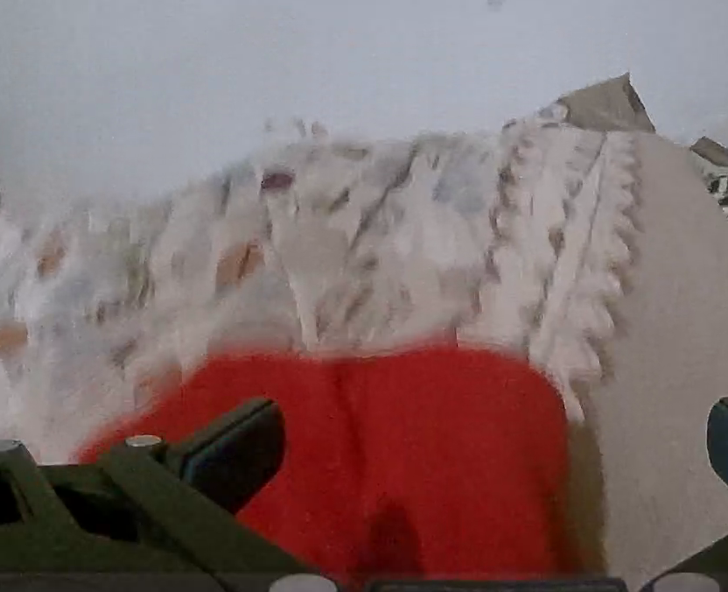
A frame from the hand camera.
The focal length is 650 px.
[request] Depth-wise, which is further back, point (538, 25) or the patterned quilt at (137, 272)? Answer in a sentence.
[reply] Comparing how far point (538, 25) and the patterned quilt at (137, 272) are from the camera, the farther is point (538, 25).
[request] Depth-wise, which is further back, point (167, 27) or point (492, 327)? Answer in a sentence.
[reply] Comparing how far point (167, 27) and point (492, 327) are from the camera, the farther is point (167, 27).
[request] Depth-wise, which is further back, point (547, 244) or point (283, 87)? Answer in a sentence.
[reply] Comparing how far point (547, 244) and point (283, 87) are from the camera, the farther is point (283, 87).
